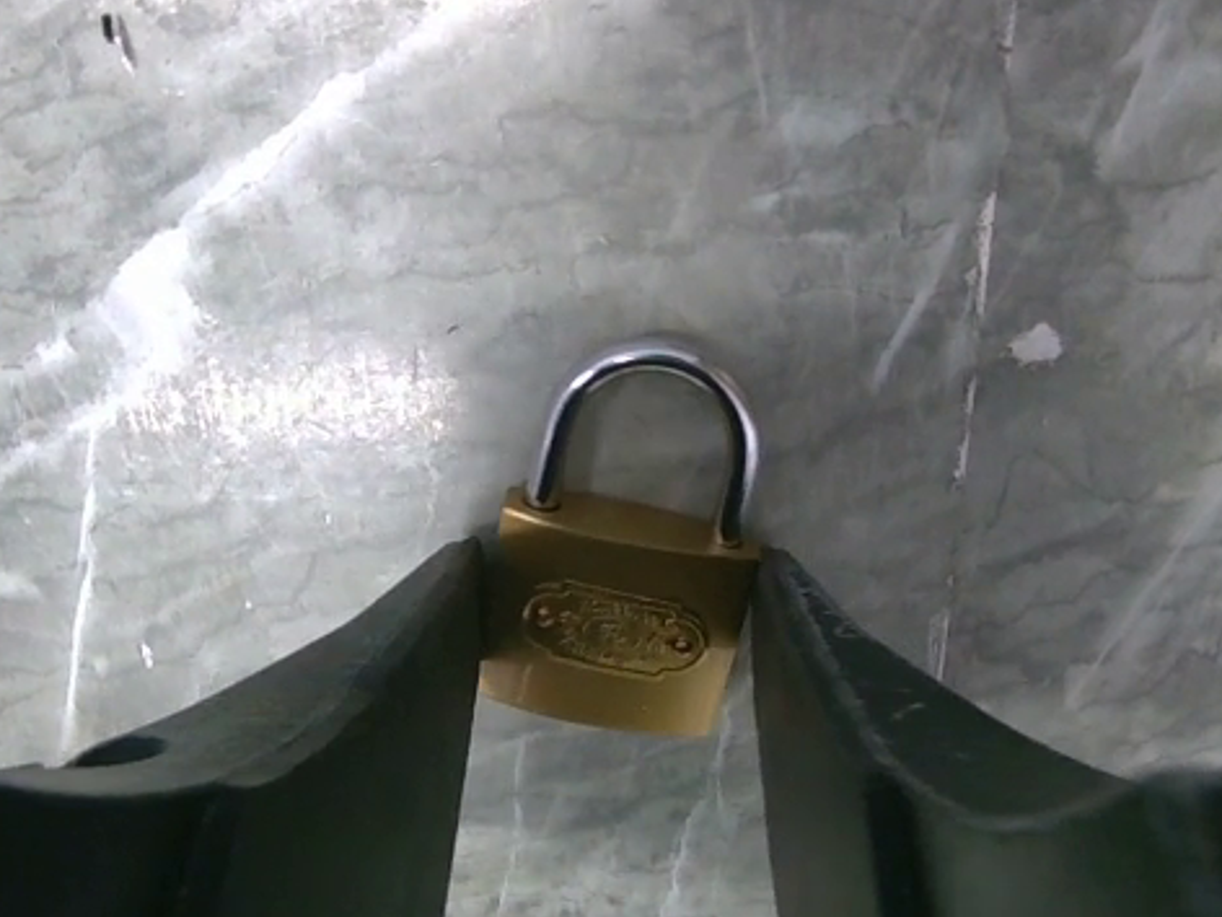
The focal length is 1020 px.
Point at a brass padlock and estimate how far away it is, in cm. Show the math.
Pixel: (617, 602)
Edges: (592, 725), (668, 344)
Size in pixels = sqrt((668 - 592)**2 + (725 - 344)**2) = 389 px
Actual size ~ 5.7 cm
Depth = focal length * actual size / size in pixels = 1020 * 5.7 / 389 = 14.9 cm
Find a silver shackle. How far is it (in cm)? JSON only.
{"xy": [633, 356], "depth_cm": 14.0}
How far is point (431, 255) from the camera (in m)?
0.136
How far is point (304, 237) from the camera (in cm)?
13.5
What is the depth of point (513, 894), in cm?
17.6
